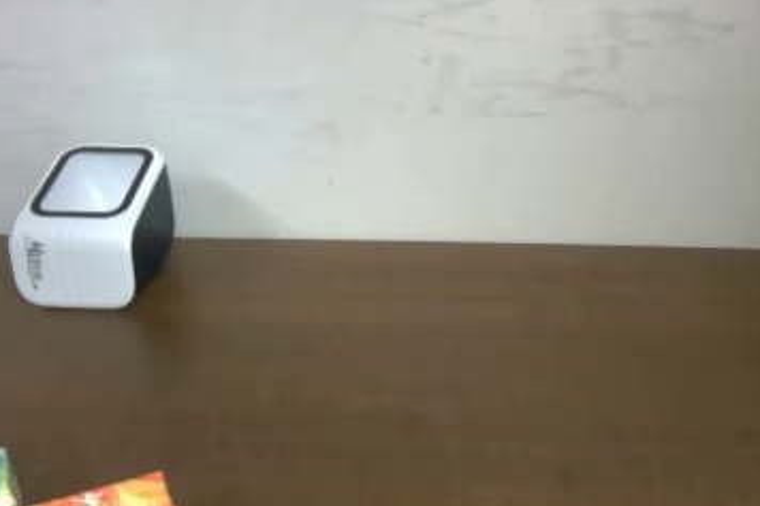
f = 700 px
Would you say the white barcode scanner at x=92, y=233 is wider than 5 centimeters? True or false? true
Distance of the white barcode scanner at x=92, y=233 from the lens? 485 millimeters
